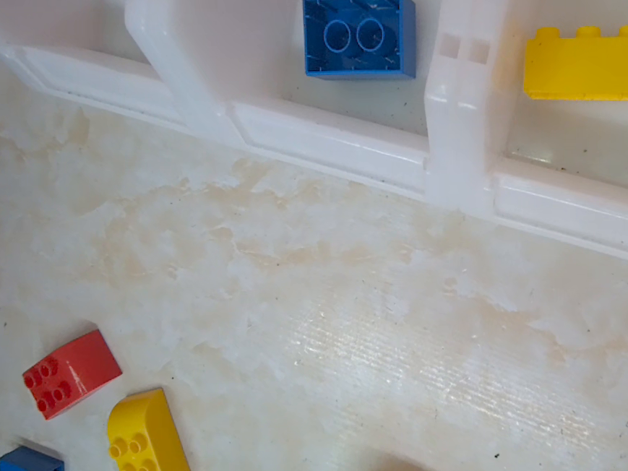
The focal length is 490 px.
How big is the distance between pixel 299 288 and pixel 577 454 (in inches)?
6.74

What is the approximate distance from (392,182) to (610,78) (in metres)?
0.10

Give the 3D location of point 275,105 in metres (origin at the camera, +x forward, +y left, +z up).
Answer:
(0.233, 0.014, 0.055)

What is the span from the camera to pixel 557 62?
0.17m

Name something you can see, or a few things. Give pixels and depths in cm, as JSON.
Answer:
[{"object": "long yellow brick", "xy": [588, 63], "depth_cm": 16.4}, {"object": "upturned blue brick", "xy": [359, 35], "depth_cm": 22.0}]

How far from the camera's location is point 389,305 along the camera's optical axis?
26.0cm

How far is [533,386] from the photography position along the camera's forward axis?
0.23 meters

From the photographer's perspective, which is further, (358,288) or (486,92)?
(358,288)

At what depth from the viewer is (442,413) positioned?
0.25 metres

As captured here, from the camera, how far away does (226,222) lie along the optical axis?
304 mm

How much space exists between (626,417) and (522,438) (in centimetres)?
5.4

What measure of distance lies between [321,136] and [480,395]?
0.15m

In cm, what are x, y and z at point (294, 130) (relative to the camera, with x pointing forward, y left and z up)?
(22.2, 0.6, 4.3)

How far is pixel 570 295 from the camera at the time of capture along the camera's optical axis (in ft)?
0.69

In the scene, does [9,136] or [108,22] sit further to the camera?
[9,136]

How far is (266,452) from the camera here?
316mm

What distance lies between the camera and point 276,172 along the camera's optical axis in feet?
0.93

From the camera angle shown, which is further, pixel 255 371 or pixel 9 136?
pixel 9 136
